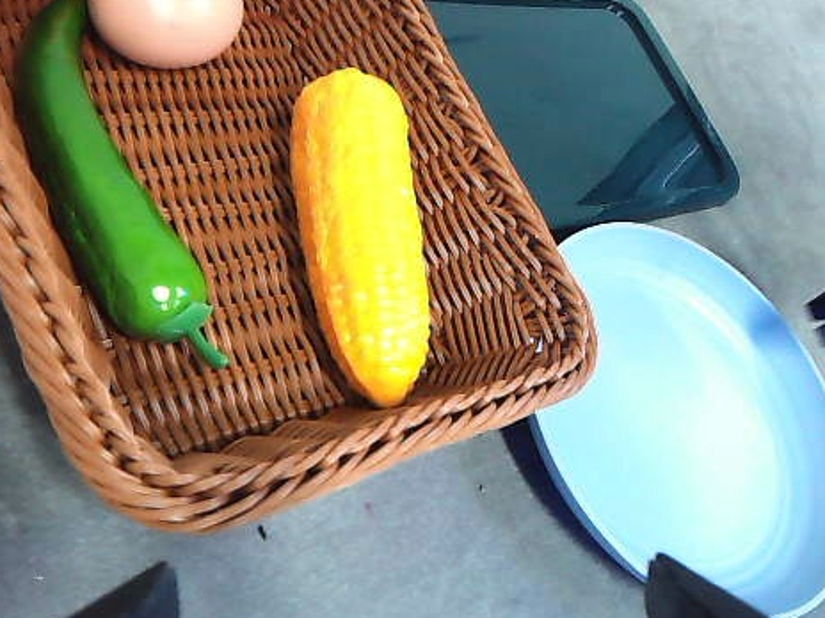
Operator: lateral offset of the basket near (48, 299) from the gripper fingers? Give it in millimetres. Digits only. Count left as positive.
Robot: +99
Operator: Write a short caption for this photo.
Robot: Toy food in a woven basket
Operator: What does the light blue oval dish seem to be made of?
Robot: Smooth plastic
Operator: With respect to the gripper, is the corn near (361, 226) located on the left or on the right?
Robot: left
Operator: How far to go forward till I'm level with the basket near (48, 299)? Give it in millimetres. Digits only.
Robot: 105
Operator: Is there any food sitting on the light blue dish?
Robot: No, the part of the light blue dish in view is empty.
